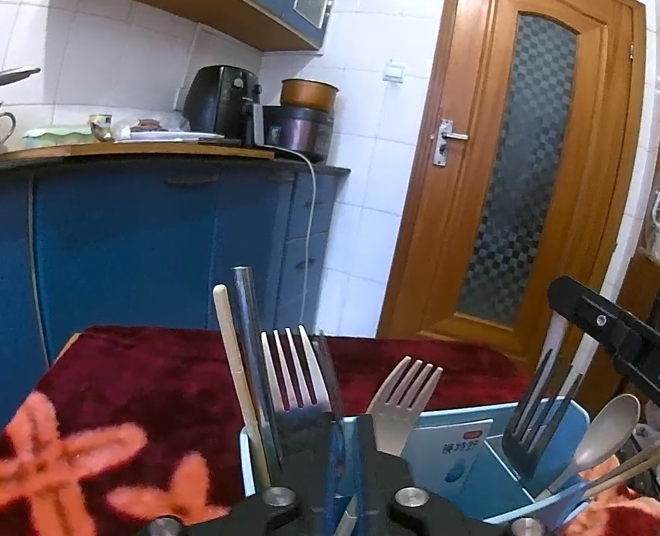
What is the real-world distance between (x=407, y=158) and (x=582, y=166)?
0.69m

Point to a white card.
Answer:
[451,444]

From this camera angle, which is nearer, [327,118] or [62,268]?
[62,268]

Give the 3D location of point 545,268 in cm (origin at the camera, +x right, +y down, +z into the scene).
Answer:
(82.6, -2.5, 126.5)

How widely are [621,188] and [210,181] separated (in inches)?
55.76

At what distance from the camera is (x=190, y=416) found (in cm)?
26.5

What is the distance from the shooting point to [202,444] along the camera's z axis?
0.783 feet

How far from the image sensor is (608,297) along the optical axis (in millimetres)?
1168

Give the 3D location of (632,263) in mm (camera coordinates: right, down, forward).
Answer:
(1076, -66, 1014)

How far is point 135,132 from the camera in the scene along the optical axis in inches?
32.38

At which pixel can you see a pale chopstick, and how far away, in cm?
[237, 372], 12.4 cm

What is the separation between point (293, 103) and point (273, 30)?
327 millimetres

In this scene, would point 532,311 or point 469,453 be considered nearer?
point 469,453

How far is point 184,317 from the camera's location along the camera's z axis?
33.13 inches

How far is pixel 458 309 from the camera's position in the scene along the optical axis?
1.41m

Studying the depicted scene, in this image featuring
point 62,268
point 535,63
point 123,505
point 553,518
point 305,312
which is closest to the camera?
point 553,518

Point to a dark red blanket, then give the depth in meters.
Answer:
(129, 396), 0.268 meters

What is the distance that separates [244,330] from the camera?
4.98 inches

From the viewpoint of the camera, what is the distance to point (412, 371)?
14.3cm

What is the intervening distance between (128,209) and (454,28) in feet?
4.20
